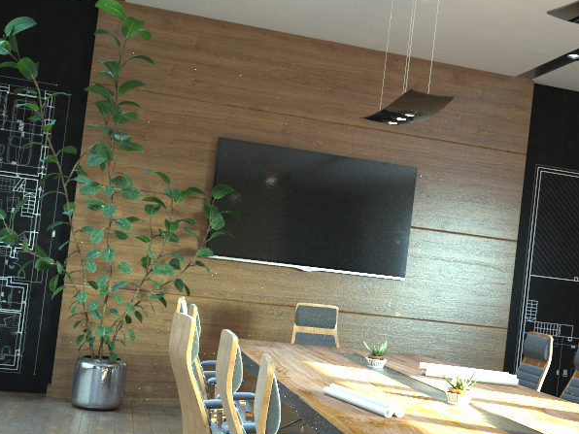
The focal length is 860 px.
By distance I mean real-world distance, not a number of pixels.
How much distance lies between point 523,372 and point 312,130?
3.30 meters

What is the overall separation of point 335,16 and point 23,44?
9.46 feet

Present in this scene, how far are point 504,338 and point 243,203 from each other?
3103mm

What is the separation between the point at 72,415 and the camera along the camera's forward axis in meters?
7.23

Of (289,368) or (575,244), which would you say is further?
(575,244)

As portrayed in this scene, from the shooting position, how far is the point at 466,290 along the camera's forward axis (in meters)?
8.85

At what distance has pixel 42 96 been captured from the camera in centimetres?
823

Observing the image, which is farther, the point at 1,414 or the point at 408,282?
the point at 408,282

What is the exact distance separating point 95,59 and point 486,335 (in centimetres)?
474

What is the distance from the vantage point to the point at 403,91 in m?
8.80

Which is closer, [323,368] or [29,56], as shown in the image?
[323,368]

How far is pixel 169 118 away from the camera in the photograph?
834cm

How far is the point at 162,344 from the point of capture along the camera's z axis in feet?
27.0

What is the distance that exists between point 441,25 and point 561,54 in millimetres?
1281

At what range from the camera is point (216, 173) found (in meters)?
8.33

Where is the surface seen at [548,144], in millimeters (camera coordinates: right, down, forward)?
(2815, -796, 9194)

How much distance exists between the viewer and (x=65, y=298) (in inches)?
319

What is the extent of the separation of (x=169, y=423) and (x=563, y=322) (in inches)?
175

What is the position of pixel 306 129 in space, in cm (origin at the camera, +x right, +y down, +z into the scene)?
(17, -86, 859)

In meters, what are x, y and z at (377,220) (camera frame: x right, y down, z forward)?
(0.89, 0.04, 8.62)

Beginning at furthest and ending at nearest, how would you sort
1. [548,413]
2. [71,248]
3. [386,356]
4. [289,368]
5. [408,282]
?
[408,282], [71,248], [386,356], [289,368], [548,413]

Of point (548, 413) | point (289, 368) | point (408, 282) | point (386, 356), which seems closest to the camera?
point (548, 413)

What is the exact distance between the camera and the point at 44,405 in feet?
24.7
